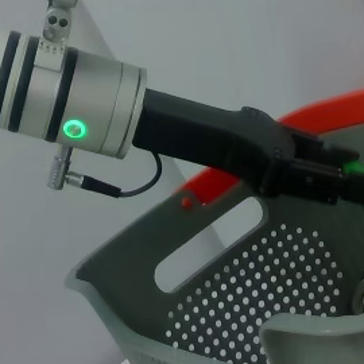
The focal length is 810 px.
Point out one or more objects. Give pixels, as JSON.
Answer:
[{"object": "green block", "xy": [358, 166]}]

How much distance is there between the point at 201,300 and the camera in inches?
24.73

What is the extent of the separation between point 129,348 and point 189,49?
0.408m

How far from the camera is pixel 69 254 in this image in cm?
89.7

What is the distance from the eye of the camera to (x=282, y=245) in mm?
659

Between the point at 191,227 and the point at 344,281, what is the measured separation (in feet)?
0.460

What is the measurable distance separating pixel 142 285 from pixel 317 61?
0.812 ft

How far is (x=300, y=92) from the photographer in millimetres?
735

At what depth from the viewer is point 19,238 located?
872 millimetres

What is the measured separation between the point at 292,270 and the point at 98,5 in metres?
0.426

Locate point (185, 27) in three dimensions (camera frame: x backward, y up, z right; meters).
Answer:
(-0.818, 0.155, 0.003)

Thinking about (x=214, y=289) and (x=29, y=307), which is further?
(x=29, y=307)

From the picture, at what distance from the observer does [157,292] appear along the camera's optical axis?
61.1 cm

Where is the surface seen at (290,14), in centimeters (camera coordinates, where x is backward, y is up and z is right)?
(-69.6, 14.2, 9.2)

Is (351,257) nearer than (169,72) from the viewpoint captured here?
Yes

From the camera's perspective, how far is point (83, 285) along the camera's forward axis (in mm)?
544

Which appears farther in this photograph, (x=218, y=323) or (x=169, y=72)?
(x=169, y=72)

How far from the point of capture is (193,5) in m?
0.790
